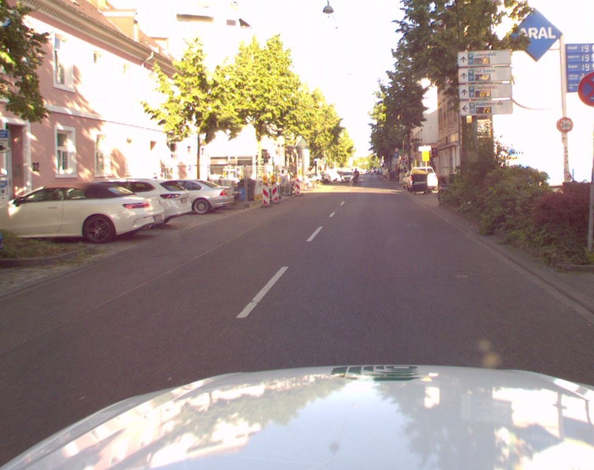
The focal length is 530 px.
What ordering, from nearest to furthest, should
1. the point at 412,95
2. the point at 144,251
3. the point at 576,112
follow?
1. the point at 144,251
2. the point at 576,112
3. the point at 412,95

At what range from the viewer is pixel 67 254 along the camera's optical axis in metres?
10.9

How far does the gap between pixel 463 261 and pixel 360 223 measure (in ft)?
21.8

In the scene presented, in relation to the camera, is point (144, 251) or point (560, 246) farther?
point (144, 251)

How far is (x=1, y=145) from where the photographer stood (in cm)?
1810

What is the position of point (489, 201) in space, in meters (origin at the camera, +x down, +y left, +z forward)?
(-0.87, -5.14, 13.49)

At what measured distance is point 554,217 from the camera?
8.44 m

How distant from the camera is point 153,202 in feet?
45.3

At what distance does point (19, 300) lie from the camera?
7.82 m

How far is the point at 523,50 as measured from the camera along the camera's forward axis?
17.8 metres

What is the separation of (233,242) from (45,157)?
490 inches

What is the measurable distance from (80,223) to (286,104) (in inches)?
947

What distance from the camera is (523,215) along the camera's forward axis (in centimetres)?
1061

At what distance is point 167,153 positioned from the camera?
110ft

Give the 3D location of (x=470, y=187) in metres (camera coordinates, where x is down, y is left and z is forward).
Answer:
(-1.38, -5.20, 15.10)

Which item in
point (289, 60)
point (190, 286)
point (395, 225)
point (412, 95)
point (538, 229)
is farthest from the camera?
point (412, 95)

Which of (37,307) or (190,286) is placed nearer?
(37,307)

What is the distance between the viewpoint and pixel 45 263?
10.4 metres

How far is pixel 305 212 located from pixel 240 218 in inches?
103

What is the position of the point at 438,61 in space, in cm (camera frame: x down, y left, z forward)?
(-604, -505, 1770)

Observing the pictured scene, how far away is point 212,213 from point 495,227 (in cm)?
1320

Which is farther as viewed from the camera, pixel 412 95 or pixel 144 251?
pixel 412 95

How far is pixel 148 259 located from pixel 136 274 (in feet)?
5.36
